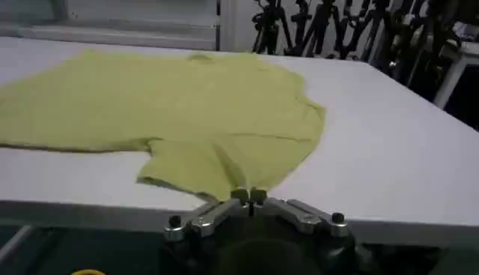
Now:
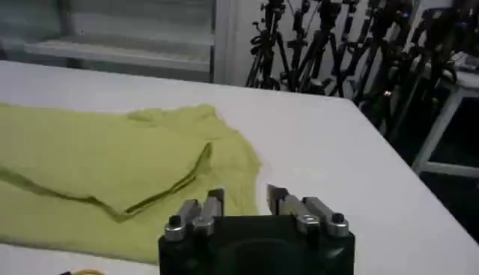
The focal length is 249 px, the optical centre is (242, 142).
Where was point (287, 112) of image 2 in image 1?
[308, 72]
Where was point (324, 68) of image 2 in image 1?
[327, 43]
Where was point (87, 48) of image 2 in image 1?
[85, 30]
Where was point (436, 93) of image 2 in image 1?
[440, 62]
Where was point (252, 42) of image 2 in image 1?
[254, 19]
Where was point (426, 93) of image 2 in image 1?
[428, 63]
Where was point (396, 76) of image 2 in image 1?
[397, 50]
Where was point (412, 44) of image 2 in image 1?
[413, 16]
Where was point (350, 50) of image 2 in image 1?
[352, 24]
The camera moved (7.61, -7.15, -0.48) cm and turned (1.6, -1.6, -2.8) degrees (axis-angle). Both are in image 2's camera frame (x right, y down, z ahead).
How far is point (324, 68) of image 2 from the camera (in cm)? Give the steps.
Match in image 1: (327, 43)
Lens distortion: small
With the camera's turn undone = (327, 43) rotated by (-1.6, 1.6, 2.8) degrees = (338, 54)
Disparity in x = 338 − 324 = 14 px
Pixels from centre = 338 − 242 = 96 px
Depth = (focal length × move right − pixels from centre × move ahead) ÷ disparity = (249 × 7.61 − 96 × (-0.48)) ÷ 14 = (1894.89 − (-46.08)) ÷ 14 = 1940.97 ÷ 14 = 138.6 cm
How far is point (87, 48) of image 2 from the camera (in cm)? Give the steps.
Match in image 1: (85, 30)
Lens distortion: small
With the camera's turn undone = (85, 30) rotated by (-1.6, 1.6, 2.8) degrees = (102, 33)
Disparity in x = 102 − 87 = 15 px
Pixels from centre = 102 − 242 = -140 px
Depth = (focal length × move right − pixels from centre × move ahead) ÷ disparity = (249 × 7.61 − (-140) × (-0.48)) ÷ 15 = (1894.89 − 67.2) ÷ 15 = 1827.69 ÷ 15 = 121.8 cm
